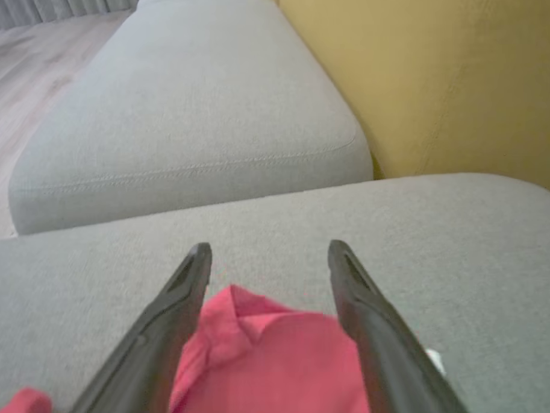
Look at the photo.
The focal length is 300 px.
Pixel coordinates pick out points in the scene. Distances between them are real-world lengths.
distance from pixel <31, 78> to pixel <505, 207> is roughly 2.185 m
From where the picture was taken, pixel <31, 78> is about 1.618 m away.
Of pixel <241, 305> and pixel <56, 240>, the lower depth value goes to pixel <241, 305>.
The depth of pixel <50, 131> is 0.448 m.
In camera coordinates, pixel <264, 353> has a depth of 0.169 m.
